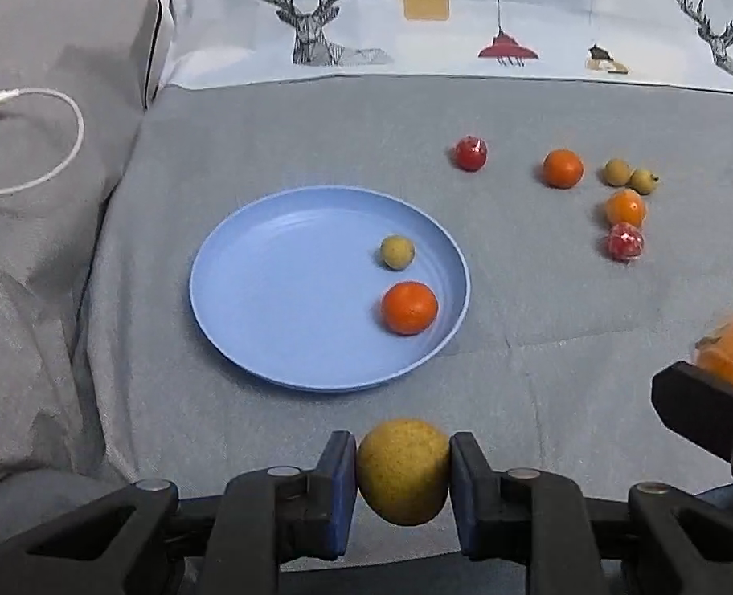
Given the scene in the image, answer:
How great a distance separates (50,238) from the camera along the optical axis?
13.30 inches

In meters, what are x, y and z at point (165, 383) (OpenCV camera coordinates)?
(-0.134, 0.057, 0.382)

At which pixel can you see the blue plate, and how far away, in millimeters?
[261,344], 402 millimeters

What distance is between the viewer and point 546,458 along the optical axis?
1.159 ft

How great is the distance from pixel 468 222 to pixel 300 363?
20.3 centimetres

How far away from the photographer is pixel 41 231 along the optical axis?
1.082ft

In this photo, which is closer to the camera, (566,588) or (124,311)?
(566,588)

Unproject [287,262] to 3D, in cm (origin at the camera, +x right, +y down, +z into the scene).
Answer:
(-6.0, -2.6, 45.5)

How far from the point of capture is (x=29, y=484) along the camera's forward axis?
0.797ft

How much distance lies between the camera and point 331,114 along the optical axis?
0.612 m

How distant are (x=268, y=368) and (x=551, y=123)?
0.422m

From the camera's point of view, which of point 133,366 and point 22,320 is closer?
point 22,320

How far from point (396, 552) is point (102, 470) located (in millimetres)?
175

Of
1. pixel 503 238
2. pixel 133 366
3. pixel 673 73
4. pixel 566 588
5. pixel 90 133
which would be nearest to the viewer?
pixel 566 588

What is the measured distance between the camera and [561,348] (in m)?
0.412

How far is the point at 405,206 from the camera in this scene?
47.5cm

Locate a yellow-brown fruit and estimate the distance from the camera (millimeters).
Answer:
(402,471), 127 millimeters

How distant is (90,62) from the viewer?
0.438 metres

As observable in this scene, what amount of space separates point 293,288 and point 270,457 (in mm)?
133
